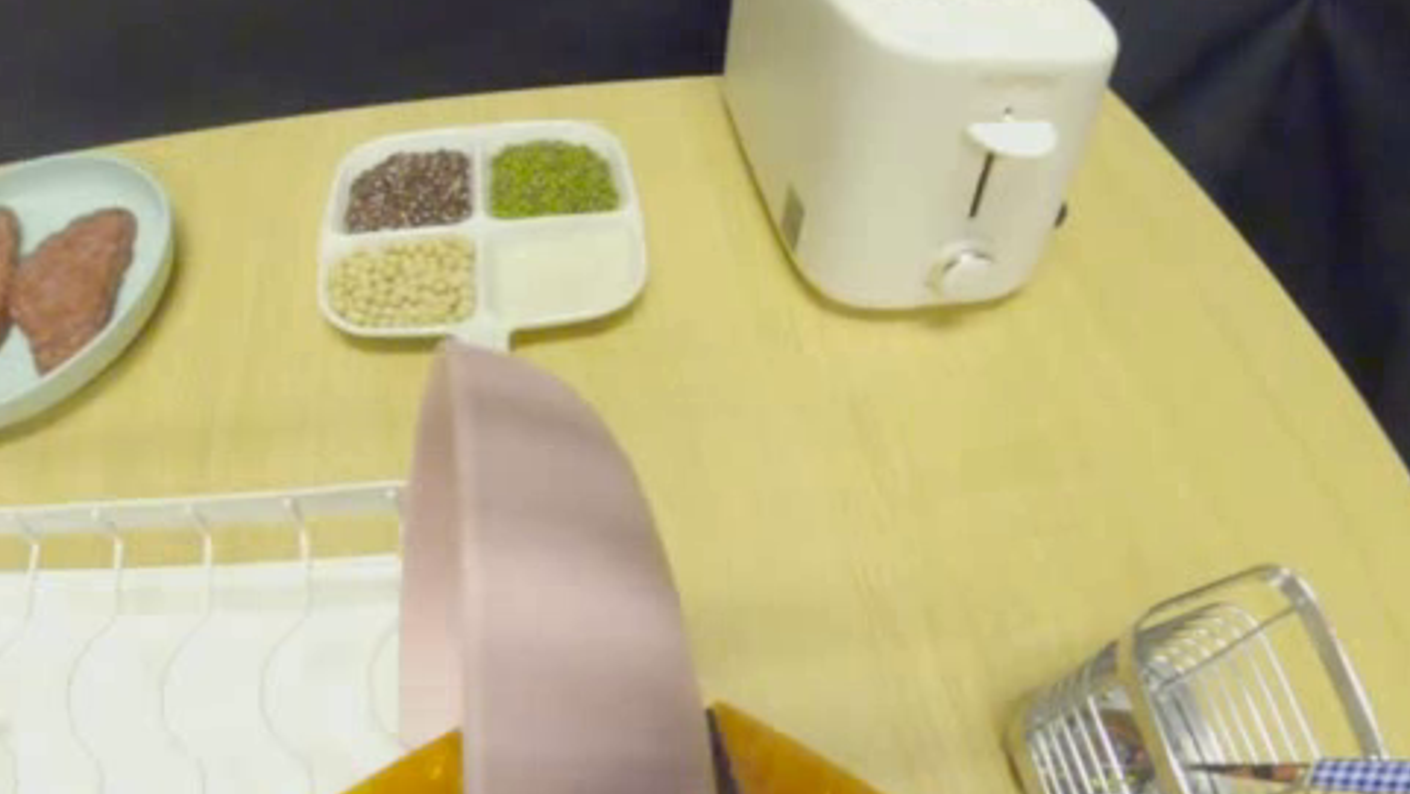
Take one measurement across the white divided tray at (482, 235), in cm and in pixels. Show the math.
Real size ~ 17.0 cm
Edge pixels: (323, 231), (643, 231)
Size in pixels = 643 - 323 = 320 px
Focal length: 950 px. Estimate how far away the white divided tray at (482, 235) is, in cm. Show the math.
Distance = focal length * real size / size in pixels = 950 * 17.0 / 320 = 50.5 cm
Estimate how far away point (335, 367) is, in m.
0.426
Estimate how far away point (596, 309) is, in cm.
43.5
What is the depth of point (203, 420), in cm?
40.5
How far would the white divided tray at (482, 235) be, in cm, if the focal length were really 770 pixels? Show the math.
Distance = focal length * real size / size in pixels = 770 * 17.0 / 320 = 40.9 cm
